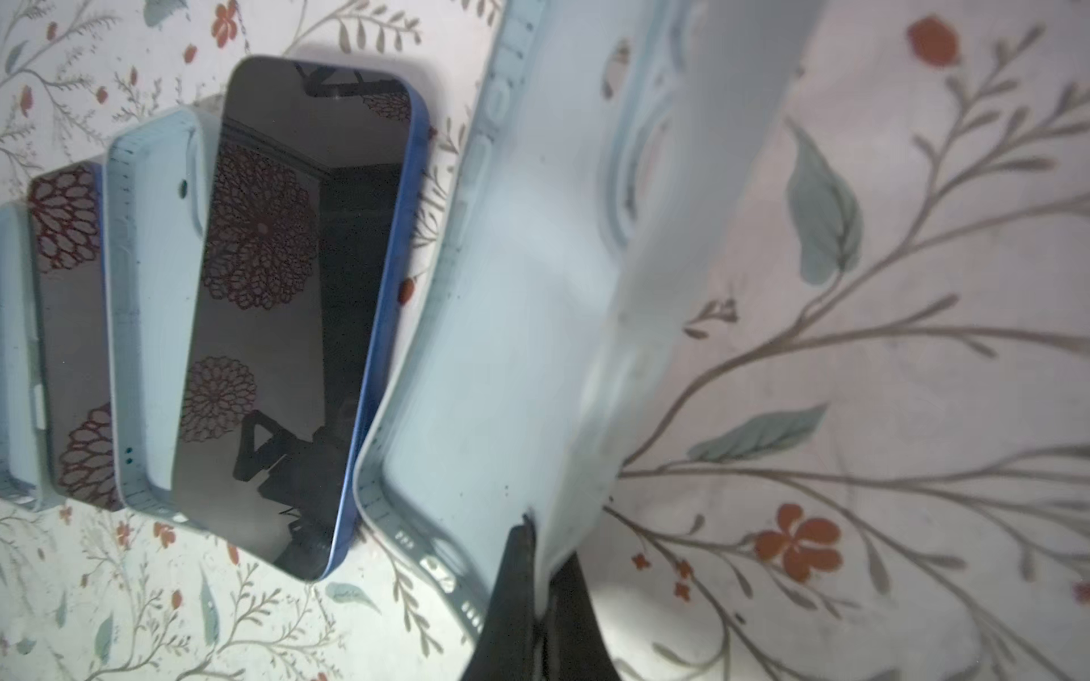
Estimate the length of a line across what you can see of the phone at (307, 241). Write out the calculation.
Physical size ≈ 15.9 cm
Endpoints: (258, 556), (335, 66)
Size in the image = √((335 − 258)² + (556 − 66)²) = 496 px
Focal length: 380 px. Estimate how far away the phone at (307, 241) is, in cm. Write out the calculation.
Depth = focal length × physical size ÷ size in the image = 380 × 15.9 ÷ 496 = 12.2 cm
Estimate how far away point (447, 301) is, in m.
0.108
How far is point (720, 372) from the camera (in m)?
0.088
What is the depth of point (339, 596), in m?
0.133
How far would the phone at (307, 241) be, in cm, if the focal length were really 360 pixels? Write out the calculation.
Depth = focal length × physical size ÷ size in the image = 360 × 15.9 ÷ 496 = 11.5 cm
